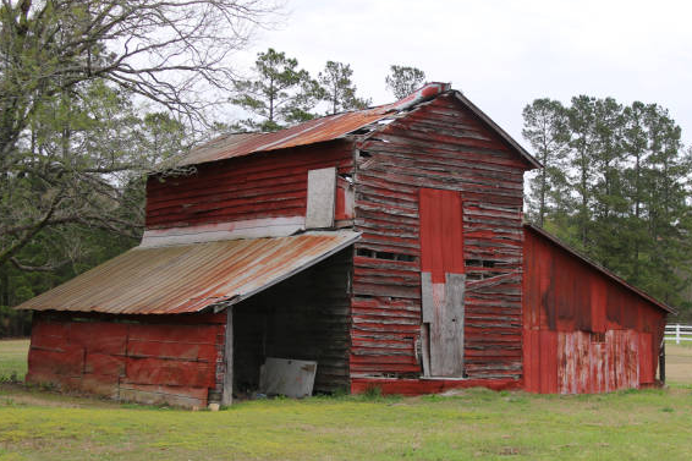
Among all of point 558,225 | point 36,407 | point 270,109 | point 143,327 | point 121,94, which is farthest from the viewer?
point 558,225

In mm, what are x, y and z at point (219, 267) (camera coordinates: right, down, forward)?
(-2867, 831, 18986)

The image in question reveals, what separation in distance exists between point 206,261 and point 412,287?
16.4 ft

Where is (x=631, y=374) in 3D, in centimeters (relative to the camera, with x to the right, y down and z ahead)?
(800, 404, 2361)

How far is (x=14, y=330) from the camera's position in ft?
192

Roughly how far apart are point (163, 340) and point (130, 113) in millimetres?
6331

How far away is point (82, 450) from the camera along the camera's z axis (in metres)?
10.7

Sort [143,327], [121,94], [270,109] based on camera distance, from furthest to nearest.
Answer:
[270,109]
[121,94]
[143,327]

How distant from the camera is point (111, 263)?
23.9 m

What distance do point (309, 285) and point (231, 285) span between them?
120 inches

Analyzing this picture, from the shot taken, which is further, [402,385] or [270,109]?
[270,109]

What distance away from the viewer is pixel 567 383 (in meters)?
22.1

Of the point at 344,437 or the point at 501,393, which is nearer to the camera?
the point at 344,437

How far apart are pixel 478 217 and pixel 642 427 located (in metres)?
7.59

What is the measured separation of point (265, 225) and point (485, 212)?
5433mm

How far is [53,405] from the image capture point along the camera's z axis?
16.2 meters

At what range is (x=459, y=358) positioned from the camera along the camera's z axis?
19725 mm

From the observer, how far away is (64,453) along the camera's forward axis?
1052cm

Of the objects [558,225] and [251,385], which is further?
[558,225]

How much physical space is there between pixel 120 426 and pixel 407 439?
433 centimetres

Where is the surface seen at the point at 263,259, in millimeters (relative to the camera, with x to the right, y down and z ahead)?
(-1788, 636, 18169)

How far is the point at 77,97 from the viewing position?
20254 mm

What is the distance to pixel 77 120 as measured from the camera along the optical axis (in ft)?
61.1
